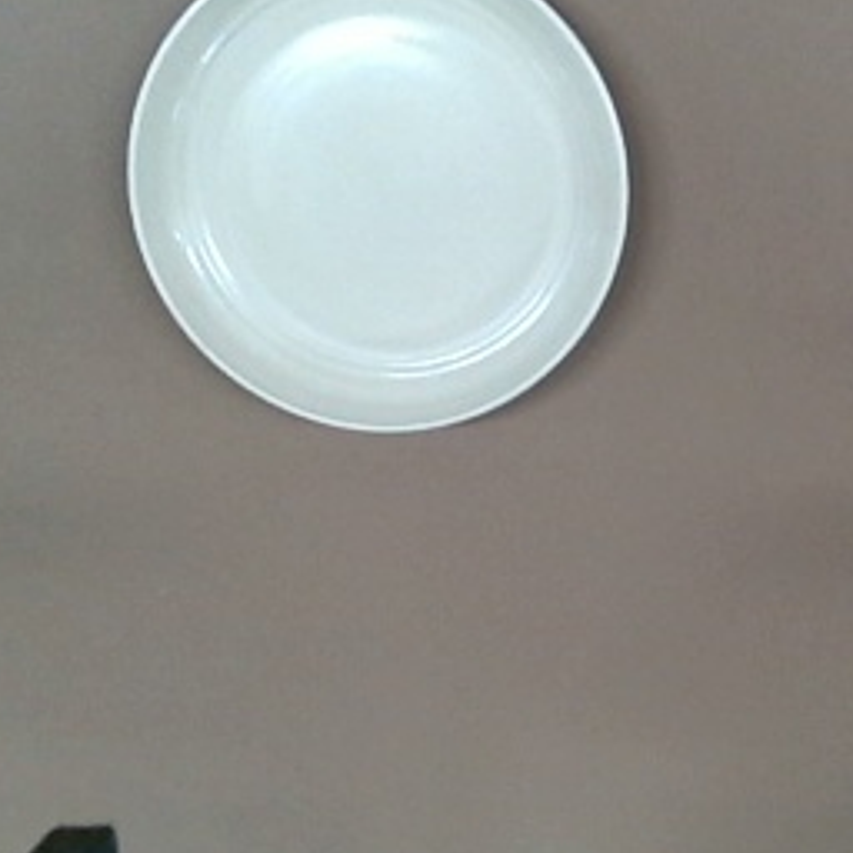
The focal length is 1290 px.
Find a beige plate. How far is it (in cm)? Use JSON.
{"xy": [378, 181], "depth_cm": 53.1}
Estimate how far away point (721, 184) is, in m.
0.534
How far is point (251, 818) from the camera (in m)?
0.628
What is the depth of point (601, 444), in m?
0.568
